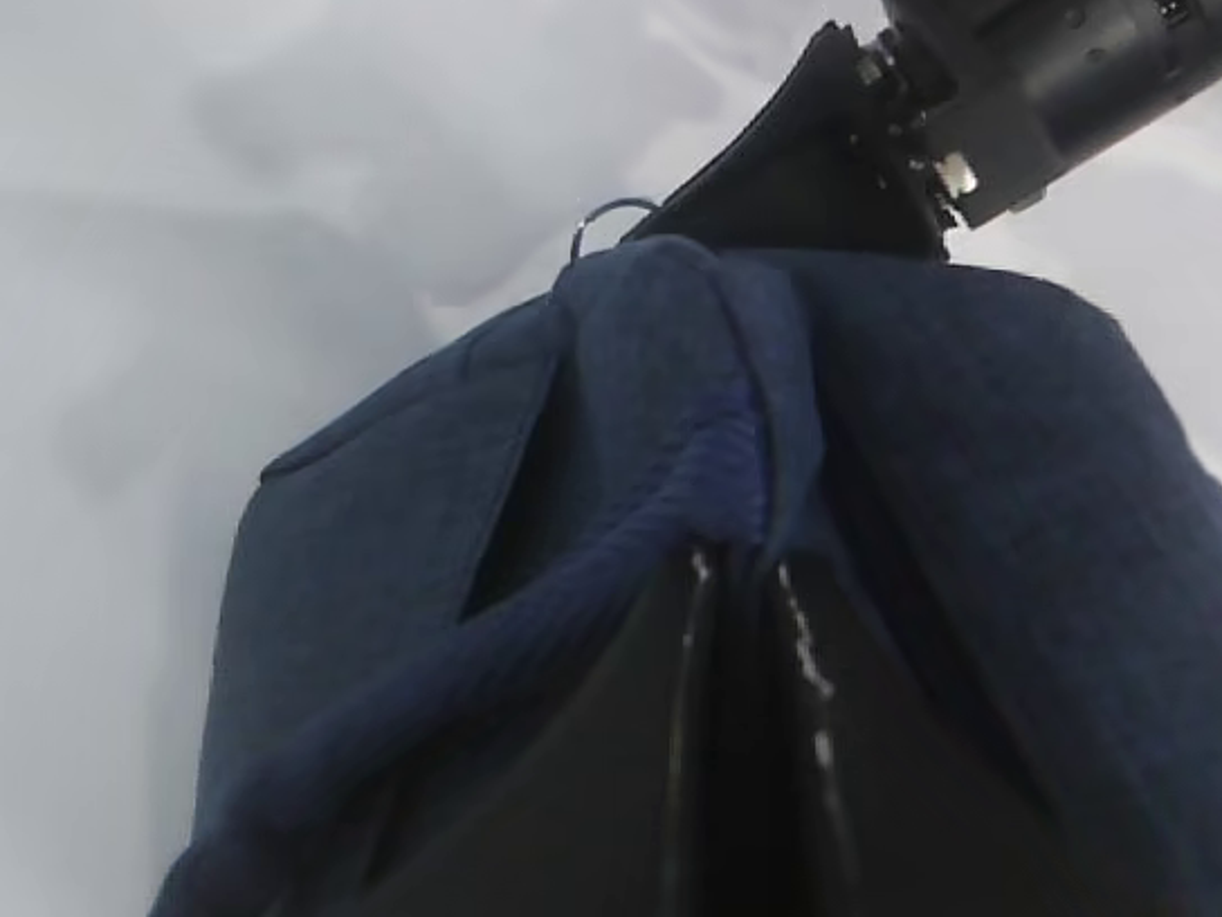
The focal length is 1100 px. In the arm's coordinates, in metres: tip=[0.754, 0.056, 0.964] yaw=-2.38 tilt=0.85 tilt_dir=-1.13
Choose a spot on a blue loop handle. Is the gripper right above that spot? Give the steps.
Blue loop handle: at (731, 457)
Going straight down, the gripper lands at: (500, 745)
Offset right in the image: about -0.008 m (as if seen from straight overhead; perspective puts the point's pixel right of the landing spot)
Offset up in the image: about 0.012 m
Image right, in the arm's axes = (cos(yaw), sin(yaw)) = (cos(-2.38), sin(-2.38)) = (-0.724, -0.690)
Image up, in the arm's axes = (-sin(yaw), cos(yaw)) = (0.690, -0.724)
Move = offset right * image right + offset up * image up = -0.008 * (-0.724, -0.690) + 0.012 * (0.690, -0.724) = (0.014, -0.003) m
Goal = tip + move = (0.754, 0.056) + (0.014, -0.003) = (0.768, 0.053) m
Length of the move = sqrt(0.014^2 + (-0.003)^2) = 0.014 m
Lined up (within 0.02 m)? 0.014 < 0.02, so yes
